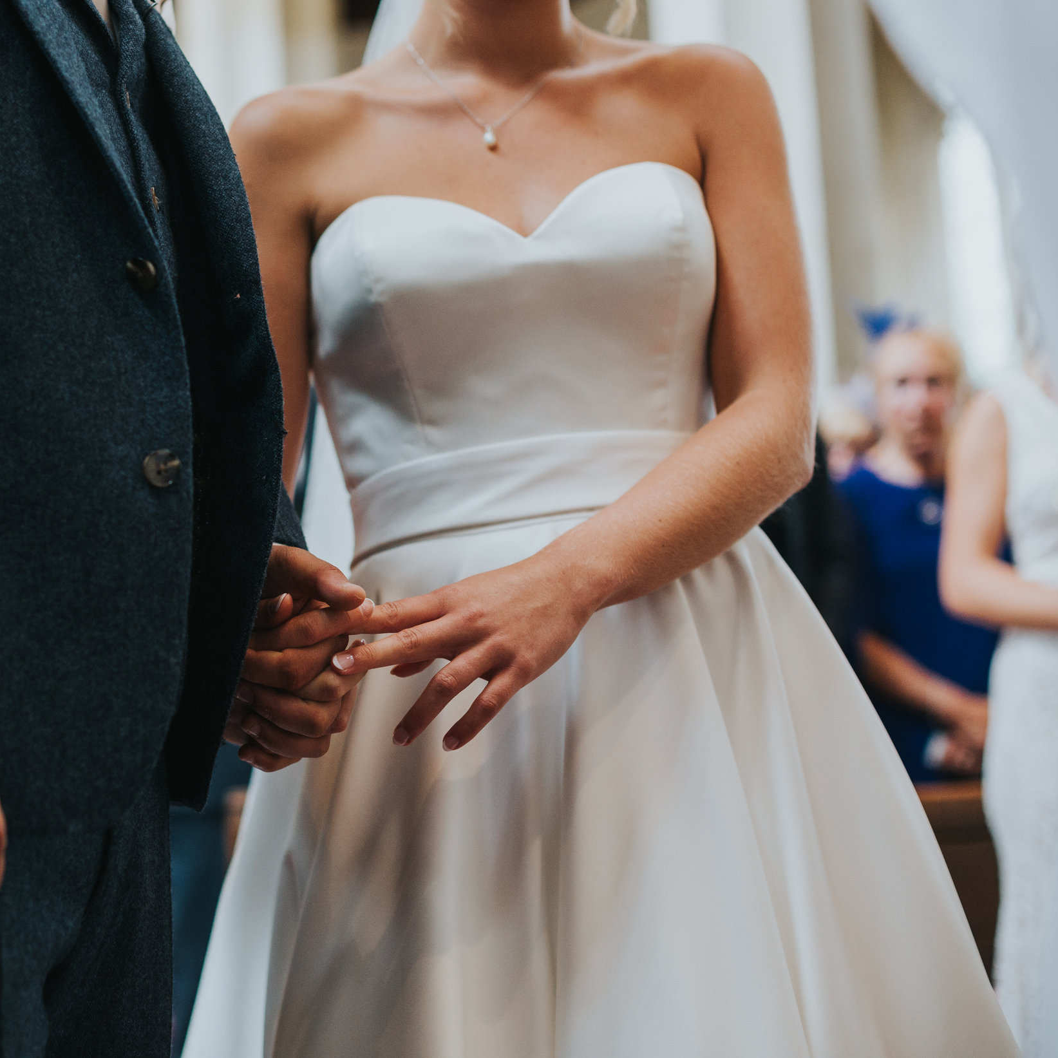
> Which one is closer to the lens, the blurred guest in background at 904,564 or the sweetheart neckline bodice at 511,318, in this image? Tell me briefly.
The sweetheart neckline bodice is in front.
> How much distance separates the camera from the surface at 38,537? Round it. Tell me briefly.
That's 1.2 m.
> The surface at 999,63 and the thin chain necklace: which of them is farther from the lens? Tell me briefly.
The thin chain necklace is the farther one.
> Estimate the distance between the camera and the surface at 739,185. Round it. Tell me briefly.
1.6 m or so.
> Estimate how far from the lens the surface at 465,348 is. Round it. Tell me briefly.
Roughly 1.6 m.
